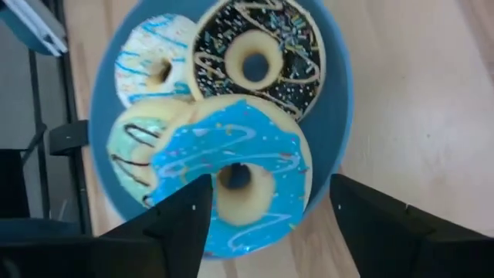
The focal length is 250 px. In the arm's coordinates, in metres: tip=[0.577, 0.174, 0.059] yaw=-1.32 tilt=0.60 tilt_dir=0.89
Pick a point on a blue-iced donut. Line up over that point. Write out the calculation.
Blue-iced donut: at (231, 174)
Going straight down, the gripper lands at: (274, 182)
Offset right in the picture ≈ -0.022 m
Offset up in the picture ≈ 0.004 m
Picture right, in the arm's axes = (cos(yaw), sin(yaw)) = (cos(-1.32), sin(-1.32)) = (0.248, -0.969)
Picture up, in the arm's axes = (-sin(yaw), cos(yaw)) = (0.969, 0.248)
Move = offset right × picture right + offset up × picture up = -0.022 × (0.248, -0.969) + 0.004 × (0.969, 0.248) = (-0.002, 0.022) m
Target = tip + move = (0.577, 0.174) + (-0.002, 0.022) = (0.575, 0.196) m
Distance to move = √((-0.002)² + 0.022²) = 0.022 m
Lined up before moving (within 0.02 m)? 0.022 ≥ 0.02, so no
